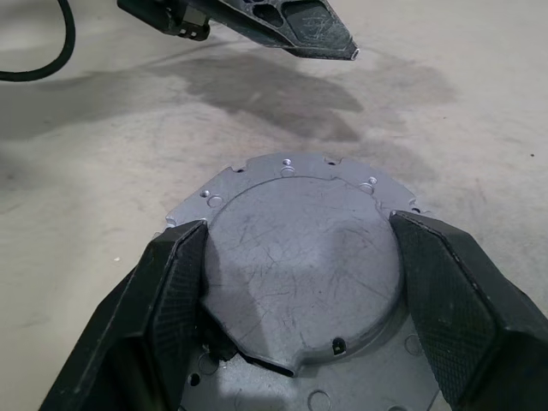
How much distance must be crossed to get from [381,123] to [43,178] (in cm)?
17.0

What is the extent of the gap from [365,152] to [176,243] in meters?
0.12

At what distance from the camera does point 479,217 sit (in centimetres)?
13.9

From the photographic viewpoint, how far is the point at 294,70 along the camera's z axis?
0.714ft

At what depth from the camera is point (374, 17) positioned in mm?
264

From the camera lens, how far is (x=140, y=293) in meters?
0.07

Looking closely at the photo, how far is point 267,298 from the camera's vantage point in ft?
0.29

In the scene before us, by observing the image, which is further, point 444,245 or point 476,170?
point 476,170

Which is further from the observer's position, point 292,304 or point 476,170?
point 476,170

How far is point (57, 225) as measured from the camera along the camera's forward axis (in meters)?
0.14

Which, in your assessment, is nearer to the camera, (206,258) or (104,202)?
(206,258)

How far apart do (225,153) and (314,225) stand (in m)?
0.08

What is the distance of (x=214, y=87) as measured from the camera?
0.672ft

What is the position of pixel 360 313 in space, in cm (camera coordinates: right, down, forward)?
(2.3, 2.7, 8.4)

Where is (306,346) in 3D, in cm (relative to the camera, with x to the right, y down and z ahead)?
(0.9, 3.3, 8.0)

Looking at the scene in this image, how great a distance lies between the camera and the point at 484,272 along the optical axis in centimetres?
6.5

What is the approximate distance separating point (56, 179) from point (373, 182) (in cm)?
14.2

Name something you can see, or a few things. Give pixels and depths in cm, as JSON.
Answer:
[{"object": "lid", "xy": [300, 257], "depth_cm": 9.5}]
